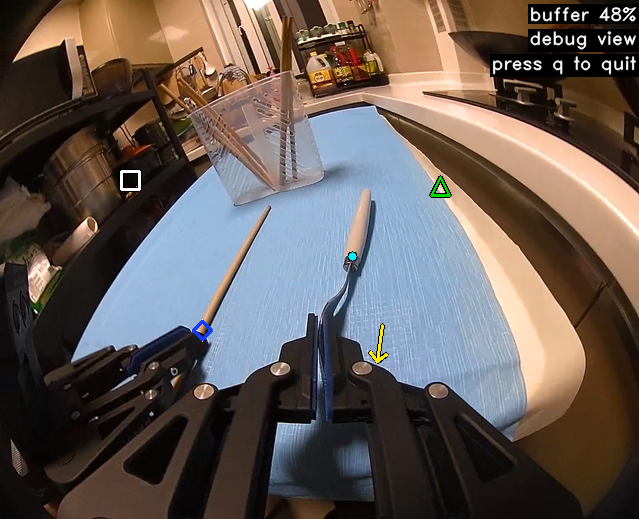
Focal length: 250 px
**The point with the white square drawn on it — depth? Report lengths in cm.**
It's roughly 68.9cm from the lens.

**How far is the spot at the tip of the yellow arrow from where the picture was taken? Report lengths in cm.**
About 11.8cm from the camera.

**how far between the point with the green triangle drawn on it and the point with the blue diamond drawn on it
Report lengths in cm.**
About 27.4cm.

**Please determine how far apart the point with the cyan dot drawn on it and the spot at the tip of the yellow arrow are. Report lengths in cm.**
7.6cm or so.

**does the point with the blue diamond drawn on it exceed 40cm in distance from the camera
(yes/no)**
no

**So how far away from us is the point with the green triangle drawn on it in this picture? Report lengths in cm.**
Depth: 24.3cm.

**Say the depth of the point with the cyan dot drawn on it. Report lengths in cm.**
16.9cm from the camera.

